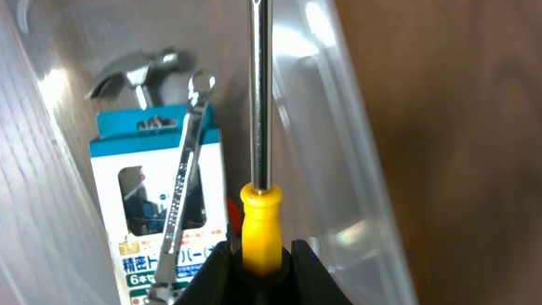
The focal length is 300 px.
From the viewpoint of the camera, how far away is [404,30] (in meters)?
0.25

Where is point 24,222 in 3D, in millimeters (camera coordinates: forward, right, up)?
(210, -180, -51)

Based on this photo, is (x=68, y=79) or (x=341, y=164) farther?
(x=341, y=164)

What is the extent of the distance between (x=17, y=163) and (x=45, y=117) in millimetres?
38

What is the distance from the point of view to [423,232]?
0.28 m

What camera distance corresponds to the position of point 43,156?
0.21m

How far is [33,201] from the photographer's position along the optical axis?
210 millimetres

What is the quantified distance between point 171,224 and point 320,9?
194 millimetres

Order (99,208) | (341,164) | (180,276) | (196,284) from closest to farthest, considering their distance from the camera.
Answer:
(196,284), (180,276), (99,208), (341,164)

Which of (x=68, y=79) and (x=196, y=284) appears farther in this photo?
(x=68, y=79)

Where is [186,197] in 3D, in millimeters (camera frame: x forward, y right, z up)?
(188, -53, -28)

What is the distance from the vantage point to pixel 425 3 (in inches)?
10.08

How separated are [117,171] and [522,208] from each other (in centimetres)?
35.4

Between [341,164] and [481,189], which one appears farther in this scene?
[481,189]

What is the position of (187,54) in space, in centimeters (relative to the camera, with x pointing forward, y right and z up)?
(22.1, -6.2, 7.3)

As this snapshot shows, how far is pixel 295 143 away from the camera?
0.800 feet

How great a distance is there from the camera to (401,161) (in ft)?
0.87

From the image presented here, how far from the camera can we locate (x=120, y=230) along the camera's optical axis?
183 mm

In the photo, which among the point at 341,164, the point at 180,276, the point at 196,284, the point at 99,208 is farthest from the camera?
the point at 341,164

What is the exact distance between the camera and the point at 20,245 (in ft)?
0.69

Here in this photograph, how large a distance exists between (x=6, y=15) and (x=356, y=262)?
324 millimetres

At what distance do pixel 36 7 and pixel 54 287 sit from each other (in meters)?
0.20

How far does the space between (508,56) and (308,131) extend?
0.20 meters
